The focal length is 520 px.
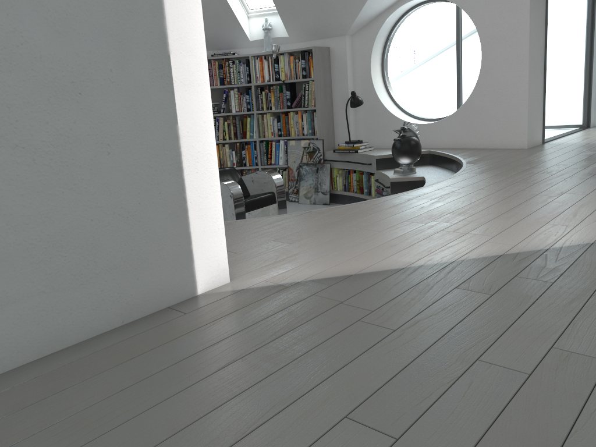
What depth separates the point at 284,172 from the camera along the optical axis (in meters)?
7.29

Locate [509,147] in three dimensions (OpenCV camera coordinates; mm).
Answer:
(2351, -672, 5734)

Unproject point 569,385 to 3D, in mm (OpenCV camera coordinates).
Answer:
(624, 407, 1185)

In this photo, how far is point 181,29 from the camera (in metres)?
1.78

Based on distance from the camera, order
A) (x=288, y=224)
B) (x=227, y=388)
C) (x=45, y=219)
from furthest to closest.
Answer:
(x=288, y=224) → (x=45, y=219) → (x=227, y=388)

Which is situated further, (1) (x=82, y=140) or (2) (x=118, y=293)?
(2) (x=118, y=293)

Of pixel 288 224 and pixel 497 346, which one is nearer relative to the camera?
pixel 497 346

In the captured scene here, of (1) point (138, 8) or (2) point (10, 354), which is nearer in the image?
(2) point (10, 354)

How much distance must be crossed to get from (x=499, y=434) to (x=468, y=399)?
13 cm

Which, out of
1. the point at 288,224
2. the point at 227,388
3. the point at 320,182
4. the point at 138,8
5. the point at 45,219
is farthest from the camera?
the point at 320,182

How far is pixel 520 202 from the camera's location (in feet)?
10.0

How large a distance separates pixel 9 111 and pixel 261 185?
14.0ft

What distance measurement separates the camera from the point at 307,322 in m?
1.62

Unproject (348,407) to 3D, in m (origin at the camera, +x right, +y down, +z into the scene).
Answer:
(0.11, 0.45, 1.16)

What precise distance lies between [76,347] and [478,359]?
3.81ft

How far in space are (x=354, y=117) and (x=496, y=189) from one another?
369cm

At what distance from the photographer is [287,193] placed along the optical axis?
7.34m

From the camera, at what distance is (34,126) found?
145cm

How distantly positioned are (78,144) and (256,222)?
1.59m

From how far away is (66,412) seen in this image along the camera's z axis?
122cm

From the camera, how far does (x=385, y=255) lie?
2246mm

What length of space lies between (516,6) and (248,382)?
540 centimetres

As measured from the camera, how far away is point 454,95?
25087mm
